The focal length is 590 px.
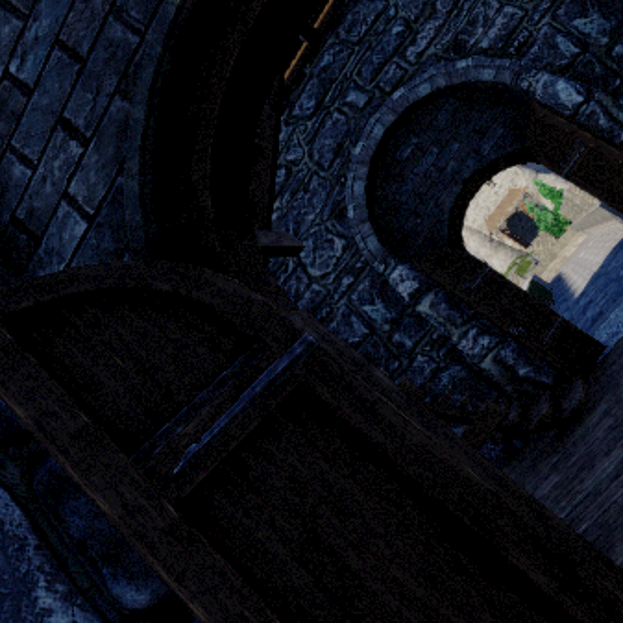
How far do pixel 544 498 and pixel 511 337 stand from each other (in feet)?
9.00

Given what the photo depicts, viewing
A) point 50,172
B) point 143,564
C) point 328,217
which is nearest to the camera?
point 143,564

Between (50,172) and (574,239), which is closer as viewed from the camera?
(50,172)

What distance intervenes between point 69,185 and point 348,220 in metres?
6.91

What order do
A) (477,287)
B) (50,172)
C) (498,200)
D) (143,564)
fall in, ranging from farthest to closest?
(498,200) → (477,287) → (50,172) → (143,564)

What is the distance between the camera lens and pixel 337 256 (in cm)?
914

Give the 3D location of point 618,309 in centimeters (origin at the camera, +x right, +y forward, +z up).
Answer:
(465, 956, 7)

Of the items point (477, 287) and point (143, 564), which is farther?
point (477, 287)

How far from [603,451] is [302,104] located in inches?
250

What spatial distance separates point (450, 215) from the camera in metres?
8.79

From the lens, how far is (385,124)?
28.1ft

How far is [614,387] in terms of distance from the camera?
6.56 meters

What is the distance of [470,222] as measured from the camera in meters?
68.1

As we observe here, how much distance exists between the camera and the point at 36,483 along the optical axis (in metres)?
1.63

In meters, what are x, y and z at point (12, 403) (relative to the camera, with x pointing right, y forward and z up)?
(-0.85, 1.62, -0.26)

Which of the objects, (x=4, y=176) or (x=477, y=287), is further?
(x=477, y=287)

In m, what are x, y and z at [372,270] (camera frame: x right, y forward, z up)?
(0.88, 8.98, 0.64)

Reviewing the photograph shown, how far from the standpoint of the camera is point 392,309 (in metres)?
8.93

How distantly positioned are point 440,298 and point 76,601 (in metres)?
7.47

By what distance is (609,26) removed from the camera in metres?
7.60

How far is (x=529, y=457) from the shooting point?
7.65 m

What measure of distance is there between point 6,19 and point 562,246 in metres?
37.0

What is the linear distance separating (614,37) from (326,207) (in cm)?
429
